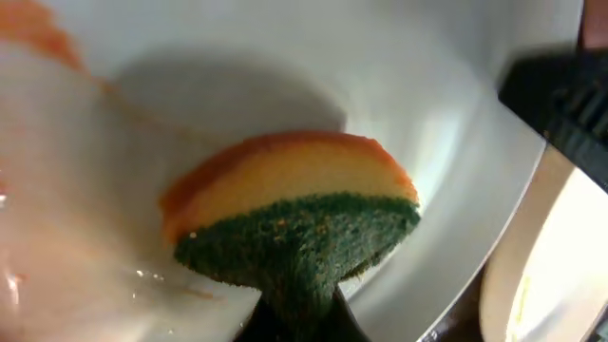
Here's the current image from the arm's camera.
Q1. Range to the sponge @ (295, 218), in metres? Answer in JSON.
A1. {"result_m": 0.068}

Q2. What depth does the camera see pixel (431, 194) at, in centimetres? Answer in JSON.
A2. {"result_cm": 12.6}

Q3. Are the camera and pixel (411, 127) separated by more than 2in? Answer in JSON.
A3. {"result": true}

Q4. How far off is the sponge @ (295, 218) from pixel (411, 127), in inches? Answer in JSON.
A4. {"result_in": 2.5}

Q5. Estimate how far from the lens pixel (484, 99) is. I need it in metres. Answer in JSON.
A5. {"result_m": 0.112}

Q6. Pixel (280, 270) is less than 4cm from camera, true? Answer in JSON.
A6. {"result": false}

